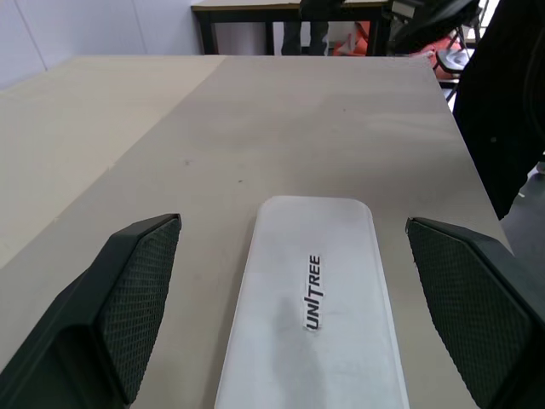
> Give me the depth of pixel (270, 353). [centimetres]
I'd estimate 17.1 cm.
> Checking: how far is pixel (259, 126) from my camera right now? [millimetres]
417 mm, roughly.
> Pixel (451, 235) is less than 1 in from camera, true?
no
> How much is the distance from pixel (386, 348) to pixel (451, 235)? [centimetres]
~11.2 cm
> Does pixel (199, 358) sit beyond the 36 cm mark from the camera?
no
